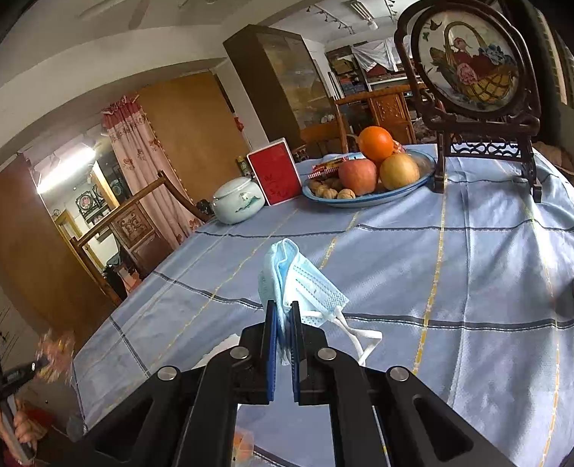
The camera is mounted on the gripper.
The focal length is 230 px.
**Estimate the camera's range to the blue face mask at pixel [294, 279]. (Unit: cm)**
13.5 centimeters.

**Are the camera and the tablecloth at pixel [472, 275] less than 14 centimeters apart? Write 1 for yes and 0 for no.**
0

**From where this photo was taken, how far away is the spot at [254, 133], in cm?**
248.5 centimeters.

